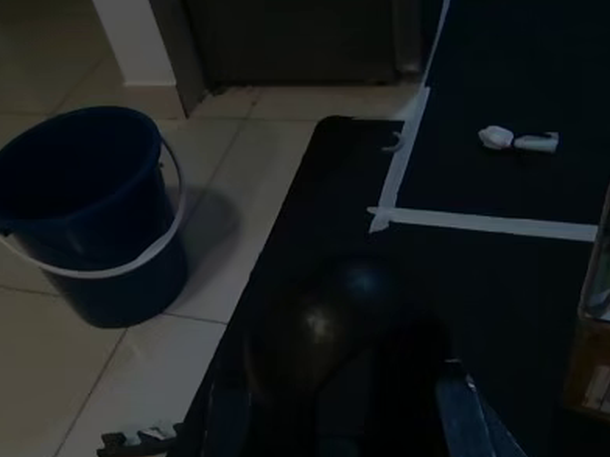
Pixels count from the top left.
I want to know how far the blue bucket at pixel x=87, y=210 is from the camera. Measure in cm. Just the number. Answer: 75.9
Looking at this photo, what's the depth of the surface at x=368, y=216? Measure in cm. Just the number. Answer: 99.0
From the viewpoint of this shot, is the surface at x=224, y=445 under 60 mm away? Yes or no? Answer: no
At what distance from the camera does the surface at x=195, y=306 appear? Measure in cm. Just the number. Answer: 92.2
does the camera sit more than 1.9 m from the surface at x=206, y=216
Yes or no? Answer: no
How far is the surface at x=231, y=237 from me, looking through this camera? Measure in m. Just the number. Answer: 1.011
